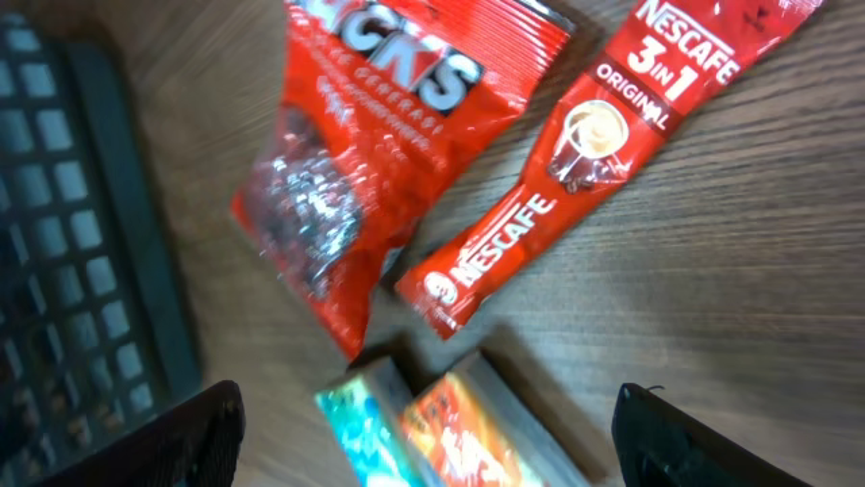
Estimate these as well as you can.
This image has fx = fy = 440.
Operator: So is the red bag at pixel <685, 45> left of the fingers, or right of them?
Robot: Right
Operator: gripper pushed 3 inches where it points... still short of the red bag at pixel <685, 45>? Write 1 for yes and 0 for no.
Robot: 0
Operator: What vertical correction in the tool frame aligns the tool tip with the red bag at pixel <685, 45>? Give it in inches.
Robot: 2.8 inches up
